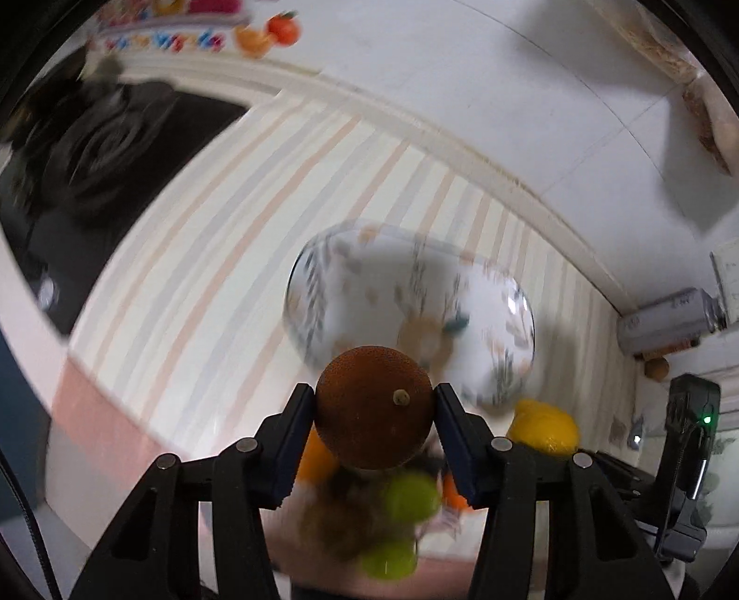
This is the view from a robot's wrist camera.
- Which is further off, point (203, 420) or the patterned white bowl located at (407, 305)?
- It's the patterned white bowl located at (407, 305).
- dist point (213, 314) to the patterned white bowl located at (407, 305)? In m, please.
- I get 0.195 m.
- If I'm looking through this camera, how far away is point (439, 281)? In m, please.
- That's 0.307 m.
